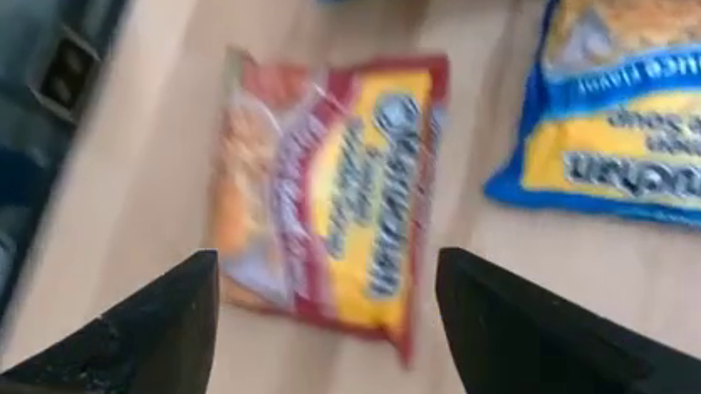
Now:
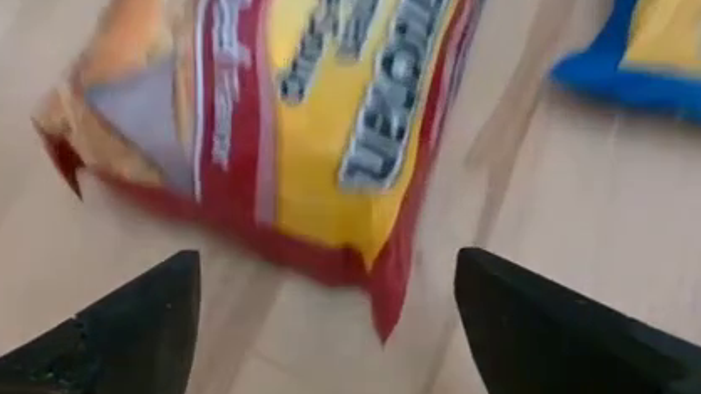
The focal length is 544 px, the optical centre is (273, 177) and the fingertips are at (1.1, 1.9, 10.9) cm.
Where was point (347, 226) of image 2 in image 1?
[376, 315]
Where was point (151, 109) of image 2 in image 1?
[256, 271]
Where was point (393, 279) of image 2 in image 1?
[407, 338]
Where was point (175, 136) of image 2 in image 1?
[272, 283]
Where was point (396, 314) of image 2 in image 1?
[411, 357]
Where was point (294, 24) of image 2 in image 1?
[326, 207]
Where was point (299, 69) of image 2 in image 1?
[336, 235]
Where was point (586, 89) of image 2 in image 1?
[504, 199]
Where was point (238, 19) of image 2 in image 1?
[295, 208]
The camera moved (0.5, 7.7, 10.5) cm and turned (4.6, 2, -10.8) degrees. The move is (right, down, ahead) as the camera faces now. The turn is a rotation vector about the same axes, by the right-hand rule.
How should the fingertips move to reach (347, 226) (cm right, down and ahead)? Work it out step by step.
Match in image 1: (376, 315)
Lens distortion: small
Corrected for the turn = (376, 315) rotated by (-4.6, -2, 10.8) degrees = (327, 377)
Parallax in y = 377 − 226 = 151 px
Pixels from centre = 377 − 177 = 200 px
Depth = (focal length × move down − pixels from centre × move ahead) / parallax = (544 × 7.7 − 200 × 10.5) / 151 = (4188.8 − 2100) / 151 = 2088.8 / 151 = 13.8 cm
Right of the camera = (x − centre x) × depth / focal length = (347 − 273) × 13.8 / 544 = 1.9 cm
Down from the camera = (y − centre y) × depth / focal length = (226 − 177) × 13.8 / 544 = 1.2 cm
From the fingertips = (right, down, depth) − fingertips = (1.9, 1.2, 13.8) − (1.1, 1.9, 10.9) = (0.8, -0.7, 2.9) cm
Is that point where the fingertips would close? no
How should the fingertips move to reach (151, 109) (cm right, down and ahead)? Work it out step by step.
Match in image 1: (256, 271)
Lens distortion: small
Corrected for the turn = (256, 271) rotated by (-4.6, -2, 10.8) degrees = (215, 310)
Parallax in y = 310 − 109 = 201 px
Pixels from centre = 310 − 177 = 133 px
Depth = (focal length × move down − pixels from centre × move ahead) / parallax = (544 × 7.7 − 133 × 10.5) / 201 = (4188.8 − 1396.5) / 201 = 2792.3 / 201 = 13.9 cm
Right of the camera = (x − centre x) × depth / focal length = (151 − 273) × 13.9 / 544 = -3.1 cm
Down from the camera = (y − centre y) × depth / focal length = (109 − 177) × 13.9 / 544 = -1.7 cm
From the fingertips = (right, down, depth) − fingertips = (-3.1, -1.7, 13.9) − (1.1, 1.9, 10.9) = (-4.2, -3.6, 3.0) cm
Is that point where the fingertips would close? no
